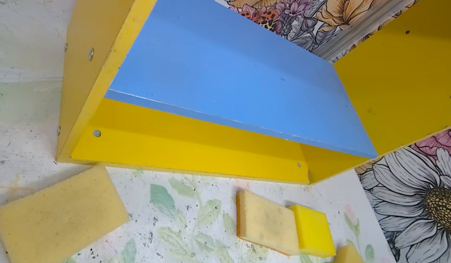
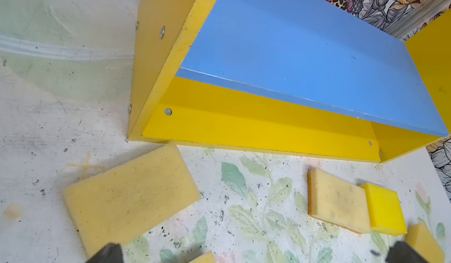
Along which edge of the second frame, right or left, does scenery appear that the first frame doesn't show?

left

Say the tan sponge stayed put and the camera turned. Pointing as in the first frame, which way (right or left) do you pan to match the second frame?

left

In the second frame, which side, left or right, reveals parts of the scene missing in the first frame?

left

